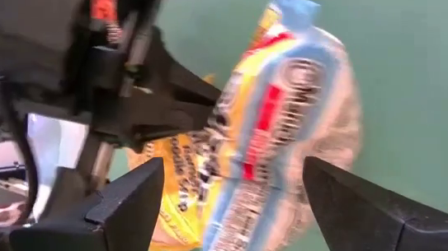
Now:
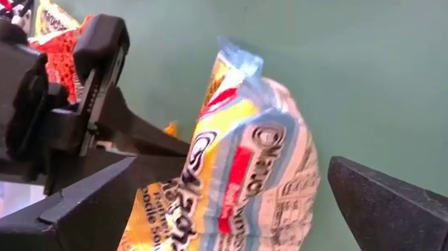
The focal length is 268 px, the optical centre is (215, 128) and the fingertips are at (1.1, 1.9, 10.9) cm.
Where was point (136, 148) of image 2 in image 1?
[174, 96]
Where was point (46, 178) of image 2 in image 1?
[90, 115]
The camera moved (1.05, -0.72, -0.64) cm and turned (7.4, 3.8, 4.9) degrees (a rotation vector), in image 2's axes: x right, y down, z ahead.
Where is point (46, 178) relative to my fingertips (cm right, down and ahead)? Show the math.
Same point in image 1: (90, 115)
Lens distortion: too large to triangulate
Depth ≈ 14.9 cm
Right of the camera = (x - centre x) * depth / focal length = (46 - 215) * 14.9 / 268 = -9.4 cm
Down from the camera = (y - centre y) * depth / focal length = (178 - 128) * 14.9 / 268 = 2.8 cm
Offset = (right, down, depth) - fingertips = (-9.4, 2.8, 14.9) - (1.1, 1.9, 10.9) = (-10.5, 0.9, 4.0) cm
Between the fingers? no
